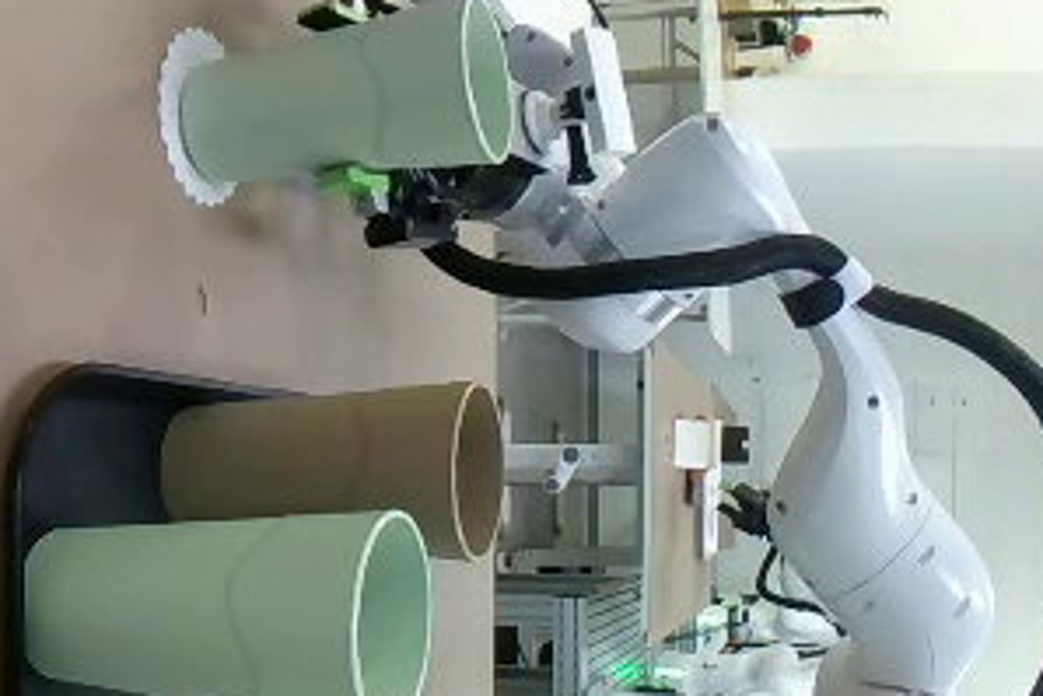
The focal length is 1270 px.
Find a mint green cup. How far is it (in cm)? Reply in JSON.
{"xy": [295, 620], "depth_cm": 43.5}
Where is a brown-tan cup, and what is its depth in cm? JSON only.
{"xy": [383, 449], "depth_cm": 56.3}
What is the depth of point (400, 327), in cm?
90.0
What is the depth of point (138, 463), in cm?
58.3
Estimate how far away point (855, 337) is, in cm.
67.2
